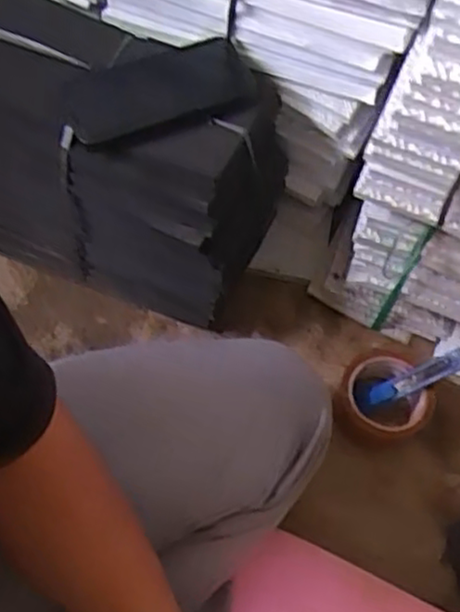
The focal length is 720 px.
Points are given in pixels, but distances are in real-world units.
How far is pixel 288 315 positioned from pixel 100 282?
21.0 centimetres

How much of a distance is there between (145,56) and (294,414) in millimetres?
354

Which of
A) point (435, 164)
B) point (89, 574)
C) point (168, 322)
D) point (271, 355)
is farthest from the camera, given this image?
point (168, 322)

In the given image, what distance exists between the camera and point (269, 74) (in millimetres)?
669

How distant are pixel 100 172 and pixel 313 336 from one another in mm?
312

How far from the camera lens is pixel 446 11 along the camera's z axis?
475 millimetres

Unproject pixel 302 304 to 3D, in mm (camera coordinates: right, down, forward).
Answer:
(81, -1, 798)

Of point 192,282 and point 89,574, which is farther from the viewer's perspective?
point 192,282

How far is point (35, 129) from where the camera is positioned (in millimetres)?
623

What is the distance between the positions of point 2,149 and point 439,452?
52.6 centimetres

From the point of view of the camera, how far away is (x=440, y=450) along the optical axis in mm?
747

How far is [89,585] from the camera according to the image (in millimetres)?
441

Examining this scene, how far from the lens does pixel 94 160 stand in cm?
61.2

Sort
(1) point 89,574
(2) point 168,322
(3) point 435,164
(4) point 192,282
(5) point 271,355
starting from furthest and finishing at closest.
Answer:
(2) point 168,322 → (4) point 192,282 → (5) point 271,355 → (3) point 435,164 → (1) point 89,574

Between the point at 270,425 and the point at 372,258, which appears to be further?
the point at 372,258

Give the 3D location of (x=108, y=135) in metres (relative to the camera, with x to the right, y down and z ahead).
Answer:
(-0.103, -0.144, 0.618)

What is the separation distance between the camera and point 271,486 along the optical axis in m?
0.56

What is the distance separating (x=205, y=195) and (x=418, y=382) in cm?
30.4

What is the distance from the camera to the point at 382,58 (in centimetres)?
62.0

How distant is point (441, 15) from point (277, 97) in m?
0.23

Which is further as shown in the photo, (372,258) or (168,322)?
(168,322)

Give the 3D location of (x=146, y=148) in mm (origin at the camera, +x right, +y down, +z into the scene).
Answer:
(-70, -131, 608)

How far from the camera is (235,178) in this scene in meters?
0.64
